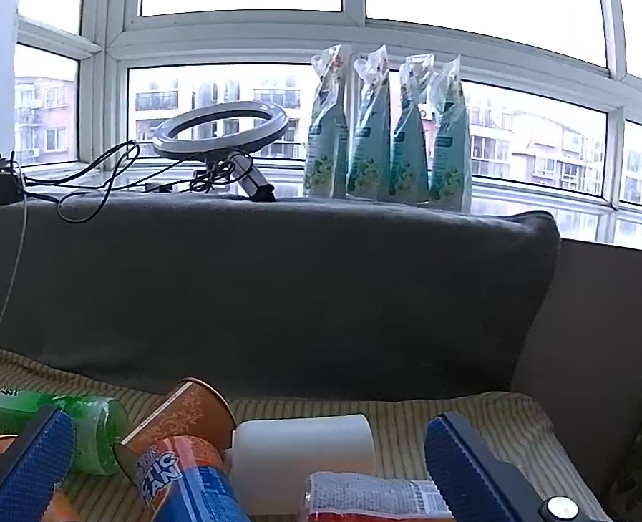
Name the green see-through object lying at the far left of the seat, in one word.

Bottle

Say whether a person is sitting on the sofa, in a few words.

No, nobody is there.

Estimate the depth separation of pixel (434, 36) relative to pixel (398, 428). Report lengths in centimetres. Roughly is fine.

72 cm

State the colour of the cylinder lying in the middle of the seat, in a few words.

White

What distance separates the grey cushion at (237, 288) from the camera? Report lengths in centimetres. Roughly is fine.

46 cm

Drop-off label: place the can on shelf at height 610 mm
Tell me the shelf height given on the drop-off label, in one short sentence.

The shelf height is 610 mm.

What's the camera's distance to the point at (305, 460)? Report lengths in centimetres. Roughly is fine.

27 cm

